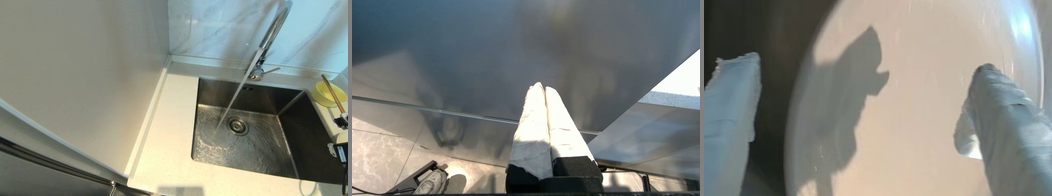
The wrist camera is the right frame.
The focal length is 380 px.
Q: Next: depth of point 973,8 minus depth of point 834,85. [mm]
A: ~53mm.
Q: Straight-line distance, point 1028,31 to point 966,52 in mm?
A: ~47mm.
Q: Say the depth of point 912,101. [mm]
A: ~223mm.
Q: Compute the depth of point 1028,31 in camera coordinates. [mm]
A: ~259mm.
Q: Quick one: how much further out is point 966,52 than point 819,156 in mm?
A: ~59mm.
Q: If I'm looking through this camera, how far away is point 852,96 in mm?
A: ~196mm.
